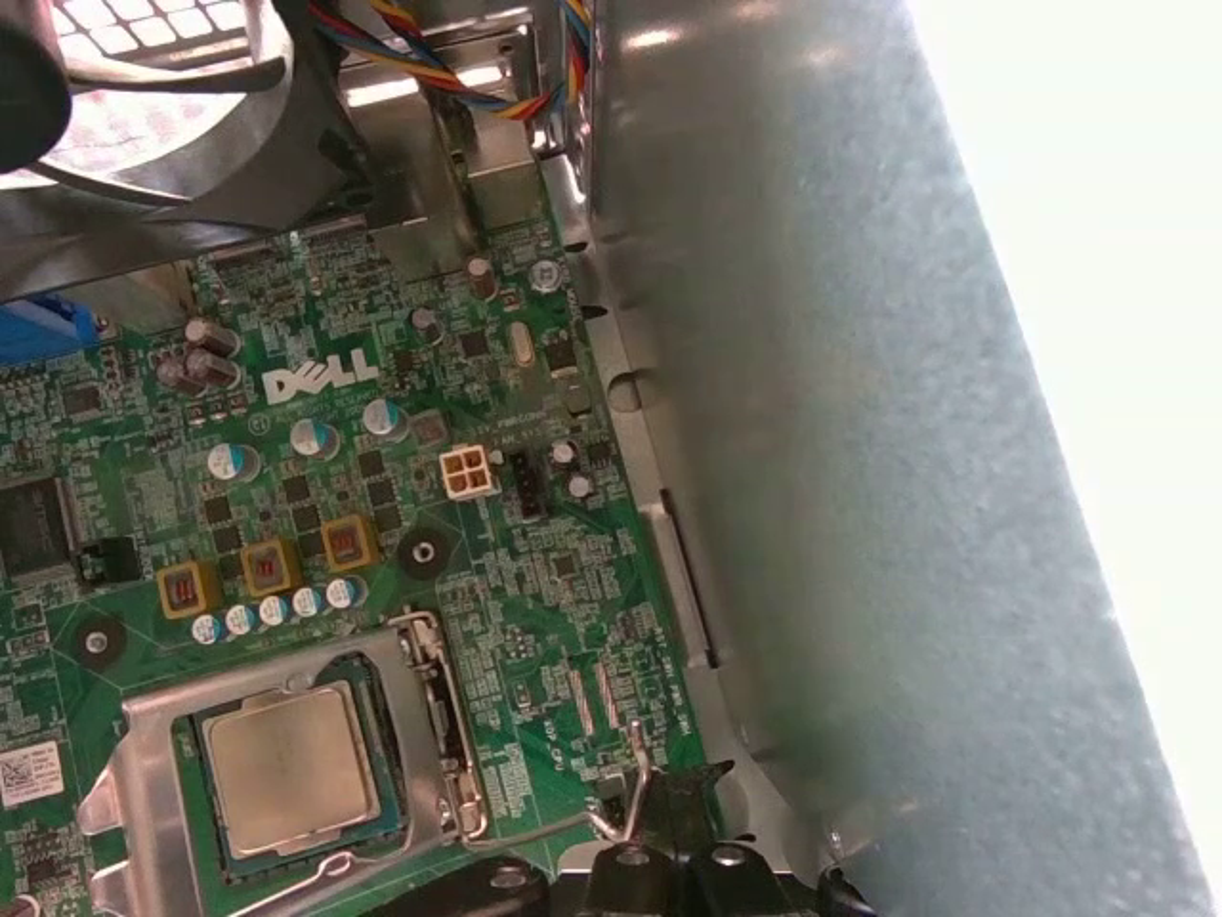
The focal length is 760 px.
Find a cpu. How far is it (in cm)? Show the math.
Position in the image: (291, 770)
Opposite edges: (216, 793), (366, 753)
Size in the image = sqrt((366 - 216)**2 + (793 - 753)**2) = 155 px
True size ~ 3.3 cm
Distance from the camera = focal length * true size / size in the image = 760 * 3.3 / 155 = 16.2 cm
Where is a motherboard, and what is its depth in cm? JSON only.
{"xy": [327, 497], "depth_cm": 17.3}
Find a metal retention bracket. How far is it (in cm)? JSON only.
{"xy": [153, 782], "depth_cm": 15.6}
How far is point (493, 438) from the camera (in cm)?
17.6
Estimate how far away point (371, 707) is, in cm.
16.6
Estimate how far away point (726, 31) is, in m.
0.065
